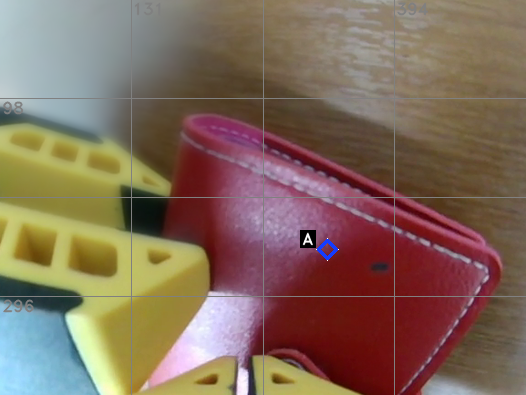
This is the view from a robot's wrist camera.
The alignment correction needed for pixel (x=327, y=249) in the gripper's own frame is 11 mm right and 37 mm up.
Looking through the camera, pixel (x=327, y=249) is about 73 mm away.
